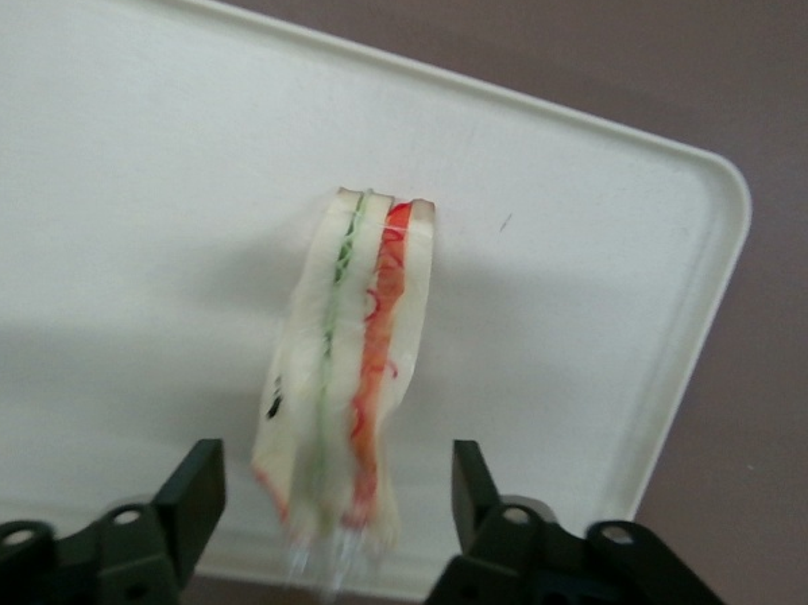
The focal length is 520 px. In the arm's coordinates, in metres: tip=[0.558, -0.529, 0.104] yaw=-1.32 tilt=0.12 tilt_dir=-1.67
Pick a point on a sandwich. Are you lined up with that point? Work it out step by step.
Sandwich: at (343, 380)
Going straight down, the gripper lands at: (338, 427)
Gap right in the picture: about 0.002 m
Gap up in the picture: about 0.015 m
Picture right, in the arm's axes = (cos(yaw), sin(yaw)) = (cos(-1.32), sin(-1.32)) = (0.248, -0.969)
Picture up, in the arm's axes = (-sin(yaw), cos(yaw)) = (0.969, 0.248)
Move = gap right * picture right + gap up * picture up = 0.002 * (0.248, -0.969) + 0.015 * (0.969, 0.248) = (0.015, 0.002) m
New position = tip + move = (0.558, -0.529) + (0.015, 0.002) = (0.573, -0.527) m
Distance to move = sqrt(0.015^2 + 0.002^2) = 0.015 m
Lined up (within 0.02 m)? 0.015 < 0.02, so yes
